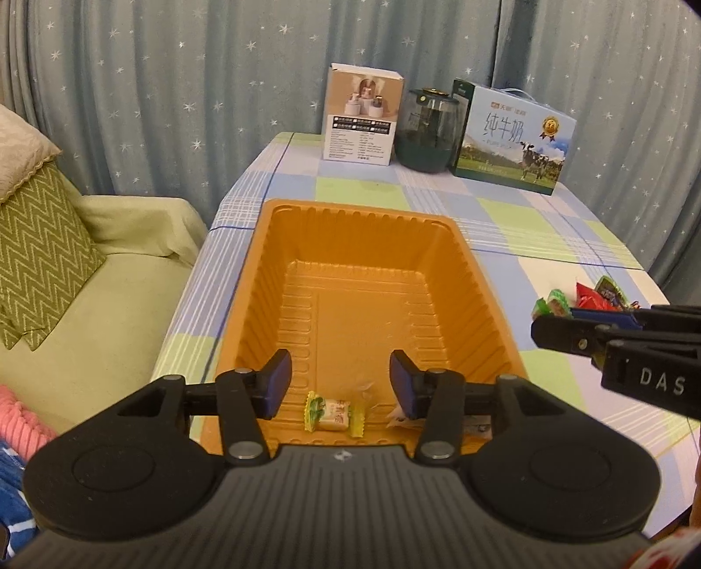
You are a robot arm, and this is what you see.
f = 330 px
What's the spatial distance between the orange tray at [363, 270] and the yellow-green candy at [334, 411]?
Answer:
approx. 7 inches
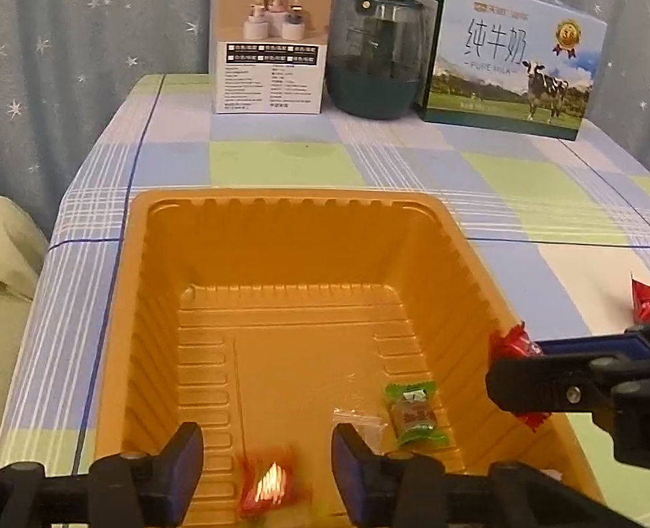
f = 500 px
What's the spatial distance between the green-wrapped candy at [411, 404] and the small red-wrapped candy at [270, 483]?
Answer:
approx. 4 inches
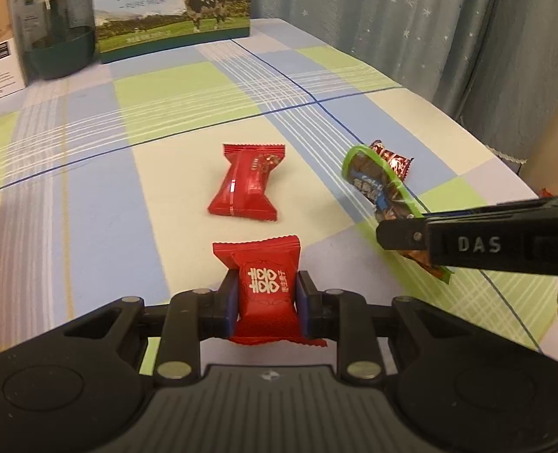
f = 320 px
What's the spatial distance between the surface at [65, 237] and the snack packet at [378, 185]?
Answer:
approx. 9 inches
